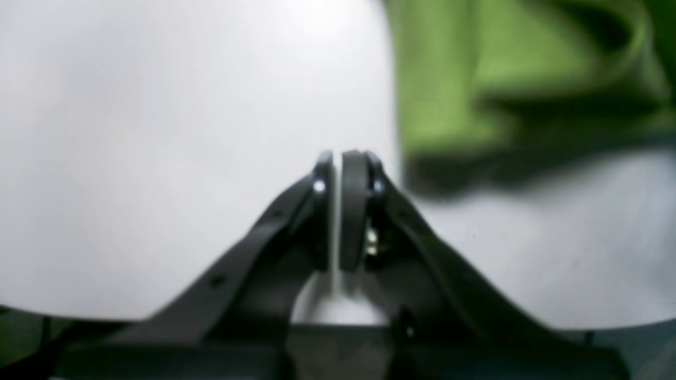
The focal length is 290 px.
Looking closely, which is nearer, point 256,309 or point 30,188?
point 256,309

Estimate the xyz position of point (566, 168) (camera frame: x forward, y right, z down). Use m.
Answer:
(0.123, 0.096, -0.011)

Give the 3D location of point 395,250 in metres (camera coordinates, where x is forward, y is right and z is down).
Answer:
(0.086, 0.016, 0.017)

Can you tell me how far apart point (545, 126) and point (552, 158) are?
0.052 feet

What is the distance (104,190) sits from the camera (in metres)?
0.135

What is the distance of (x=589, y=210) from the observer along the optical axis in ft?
0.408

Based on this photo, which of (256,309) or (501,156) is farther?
(501,156)

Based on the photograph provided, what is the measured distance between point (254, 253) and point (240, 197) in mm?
68

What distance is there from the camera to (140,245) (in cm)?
13.7

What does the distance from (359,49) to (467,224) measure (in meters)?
0.090

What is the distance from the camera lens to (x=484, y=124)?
0.372 feet

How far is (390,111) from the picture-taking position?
12.5 cm

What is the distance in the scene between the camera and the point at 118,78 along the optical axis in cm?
12.8

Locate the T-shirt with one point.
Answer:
(475, 73)

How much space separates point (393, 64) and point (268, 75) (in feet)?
0.179

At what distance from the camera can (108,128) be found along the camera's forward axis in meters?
0.131

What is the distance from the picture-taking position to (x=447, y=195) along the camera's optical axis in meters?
0.127
